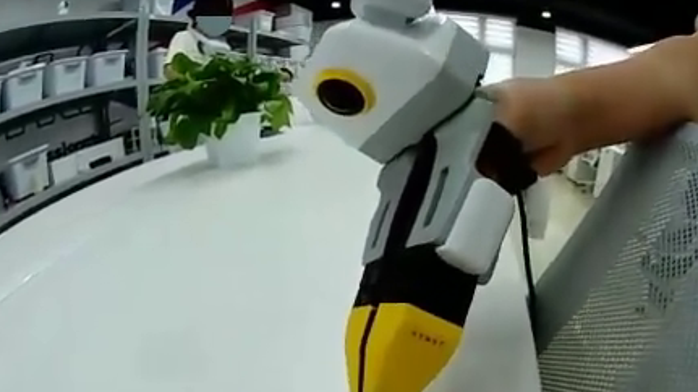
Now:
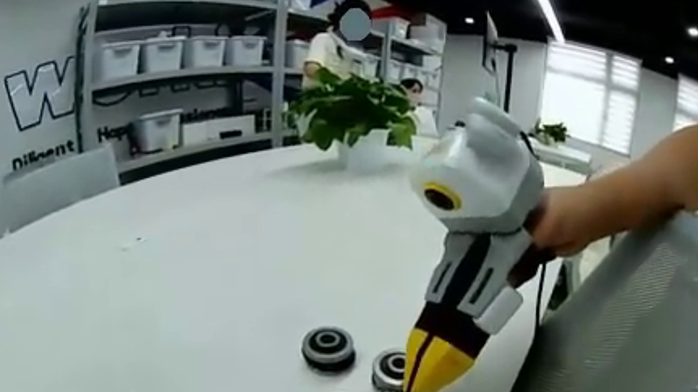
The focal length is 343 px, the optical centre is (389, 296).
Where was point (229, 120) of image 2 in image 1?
[97, 148]
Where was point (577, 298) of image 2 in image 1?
[574, 263]
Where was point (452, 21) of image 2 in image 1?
[318, 8]
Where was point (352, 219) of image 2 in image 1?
[228, 219]
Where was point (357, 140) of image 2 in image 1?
[225, 129]
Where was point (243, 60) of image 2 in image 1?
[105, 78]
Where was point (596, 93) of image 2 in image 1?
hidden
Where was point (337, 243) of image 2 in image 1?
[212, 255]
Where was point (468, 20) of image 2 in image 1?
[335, 4]
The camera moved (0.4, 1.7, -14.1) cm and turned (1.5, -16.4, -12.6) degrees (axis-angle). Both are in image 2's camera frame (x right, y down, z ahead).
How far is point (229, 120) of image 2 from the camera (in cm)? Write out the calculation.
In image 1: (97, 148)
Lens distortion: too large to triangulate
Depth ≈ 220.1 cm
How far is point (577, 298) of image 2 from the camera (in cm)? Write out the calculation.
In image 1: (574, 263)
Lens distortion: too large to triangulate
Depth ≈ 32.6 cm
